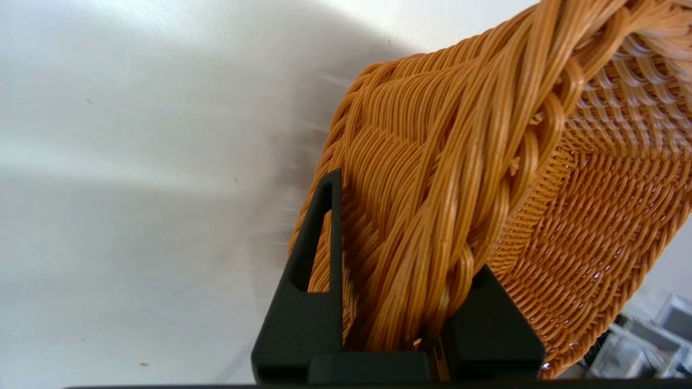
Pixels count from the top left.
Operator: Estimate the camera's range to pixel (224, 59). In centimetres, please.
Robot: Looks like 12.4 centimetres.
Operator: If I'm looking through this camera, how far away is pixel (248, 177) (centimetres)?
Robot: It's about 14.8 centimetres away.
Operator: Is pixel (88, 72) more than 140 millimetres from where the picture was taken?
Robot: No
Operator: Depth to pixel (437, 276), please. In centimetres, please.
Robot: Roughly 6.7 centimetres.
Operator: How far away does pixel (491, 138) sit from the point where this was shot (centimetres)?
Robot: Roughly 6.2 centimetres.
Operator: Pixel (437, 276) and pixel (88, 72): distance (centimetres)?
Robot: I get 11.4 centimetres.
